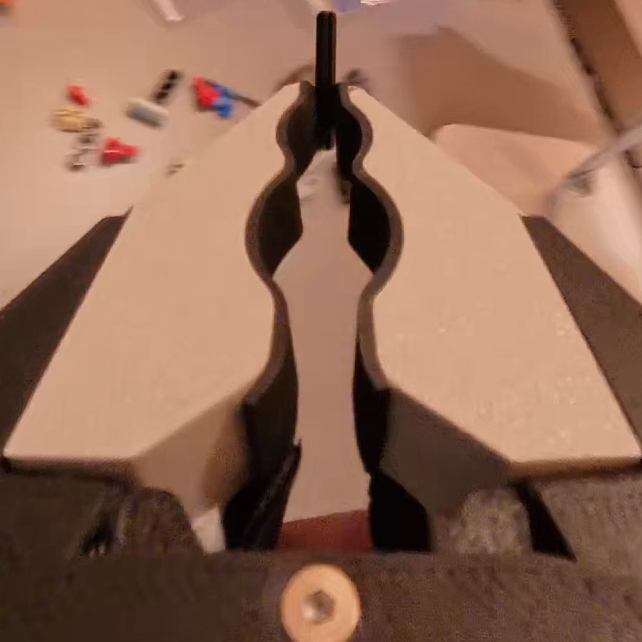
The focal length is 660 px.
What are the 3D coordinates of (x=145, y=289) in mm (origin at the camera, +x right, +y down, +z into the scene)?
(-22, -5, 84)

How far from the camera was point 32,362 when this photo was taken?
7.7 cm

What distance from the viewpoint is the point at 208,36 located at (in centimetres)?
31.0

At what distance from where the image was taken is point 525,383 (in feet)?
0.246

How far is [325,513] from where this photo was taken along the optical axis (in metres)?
0.279

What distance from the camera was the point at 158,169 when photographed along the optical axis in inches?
10.95

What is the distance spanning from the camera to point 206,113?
0.297 m

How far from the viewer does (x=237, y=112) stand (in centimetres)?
30.7

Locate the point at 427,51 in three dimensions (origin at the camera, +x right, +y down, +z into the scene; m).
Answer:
(0.068, -0.174, 0.393)

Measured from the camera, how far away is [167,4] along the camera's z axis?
0.294 m

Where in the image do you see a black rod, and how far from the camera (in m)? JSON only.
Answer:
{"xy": [325, 60], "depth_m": 0.130}
